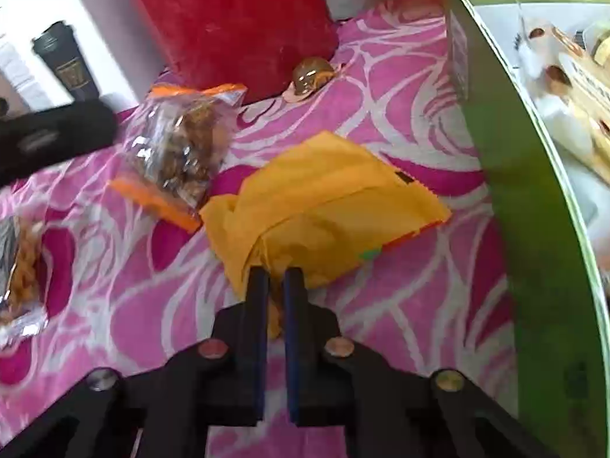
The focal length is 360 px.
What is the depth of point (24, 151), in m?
0.080
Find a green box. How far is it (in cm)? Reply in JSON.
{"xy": [545, 194], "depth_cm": 7.3}
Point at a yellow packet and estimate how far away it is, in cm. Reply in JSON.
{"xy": [318, 206], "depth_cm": 12.3}
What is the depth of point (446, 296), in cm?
12.0
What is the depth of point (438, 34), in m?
0.207
